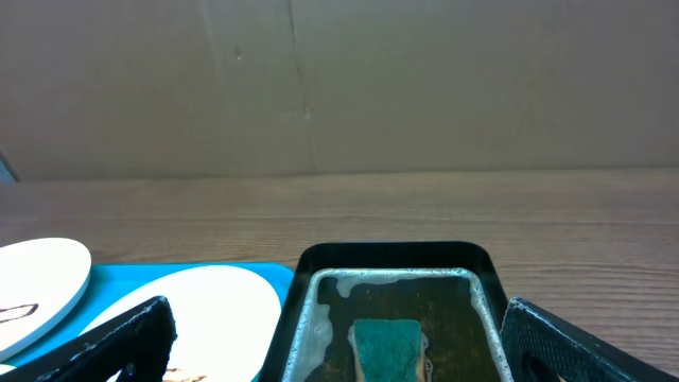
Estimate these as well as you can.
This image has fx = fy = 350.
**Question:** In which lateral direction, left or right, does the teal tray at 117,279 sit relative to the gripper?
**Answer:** Left

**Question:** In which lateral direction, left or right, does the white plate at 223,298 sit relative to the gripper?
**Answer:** Left

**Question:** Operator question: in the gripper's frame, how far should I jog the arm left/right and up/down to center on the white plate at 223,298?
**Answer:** 12.1 centimeters left, 18.3 centimeters down

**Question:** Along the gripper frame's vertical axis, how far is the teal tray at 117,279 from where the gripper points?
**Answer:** 19.8 centimeters down

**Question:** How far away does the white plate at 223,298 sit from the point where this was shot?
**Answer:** About 36.1 centimeters

